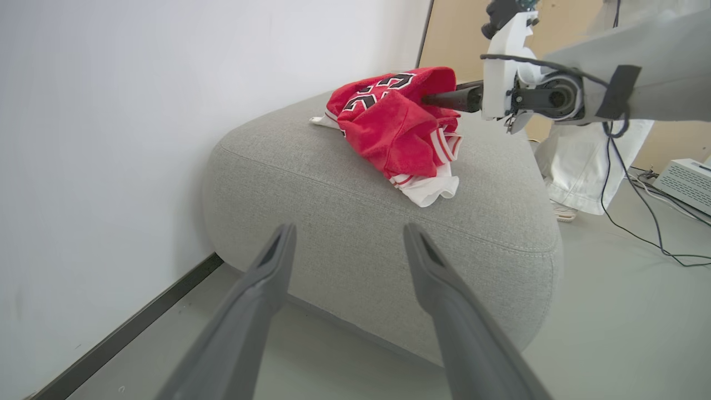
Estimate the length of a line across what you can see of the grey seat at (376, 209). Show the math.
Real span ≈ 50.3 cm
Edges: (213, 151), (560, 276)
Span in the image = √((560 − 213)² + (276 − 151)²) = 369 px
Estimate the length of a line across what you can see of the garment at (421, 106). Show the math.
Real span ≈ 14.4 cm
Edges: (375, 166), (451, 69)
Span in the image = √((451 − 375)² + (166 − 69)²) = 123 px
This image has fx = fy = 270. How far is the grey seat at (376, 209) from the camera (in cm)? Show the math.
Depth = focal length × real span ÷ span in the image = 270 × 50.3 ÷ 369 = 36.8 cm
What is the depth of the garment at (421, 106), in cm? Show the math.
Depth = focal length × real span ÷ span in the image = 270 × 14.4 ÷ 123 = 31.6 cm
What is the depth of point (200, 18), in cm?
38.8
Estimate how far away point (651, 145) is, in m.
1.588
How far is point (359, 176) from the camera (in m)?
0.354
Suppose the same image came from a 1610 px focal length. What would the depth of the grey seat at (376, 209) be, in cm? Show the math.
Depth = focal length × real span ÷ span in the image = 1610 × 50.3 ÷ 369 = 219.5 cm
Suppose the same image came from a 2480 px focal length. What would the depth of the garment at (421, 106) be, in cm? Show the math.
Depth = focal length × real span ÷ span in the image = 2480 × 14.4 ÷ 123 = 290.3 cm
